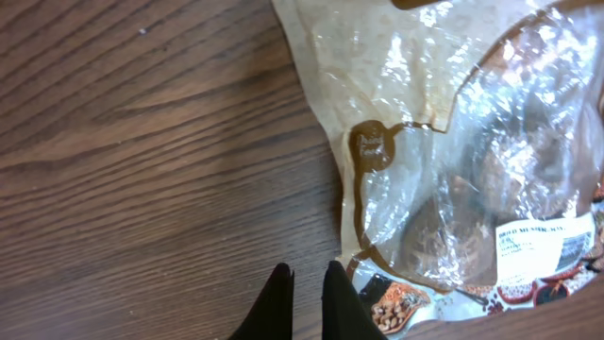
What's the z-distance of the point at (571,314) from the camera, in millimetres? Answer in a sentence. The point at (571,314) lies at roughly 205 millimetres from the camera.
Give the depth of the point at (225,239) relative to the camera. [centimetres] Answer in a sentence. Relative to the camera, the point at (225,239) sits at a depth of 17.8 centimetres.
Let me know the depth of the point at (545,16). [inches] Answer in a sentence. The point at (545,16) lies at roughly 4.7 inches from the camera.
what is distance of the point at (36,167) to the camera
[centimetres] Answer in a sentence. Seen from the camera, the point at (36,167) lies at a depth of 15.9 centimetres.
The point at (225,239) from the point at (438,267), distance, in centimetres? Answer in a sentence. Taking depth into account, the point at (225,239) and the point at (438,267) are 11.5 centimetres apart.
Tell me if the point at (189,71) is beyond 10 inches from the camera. no
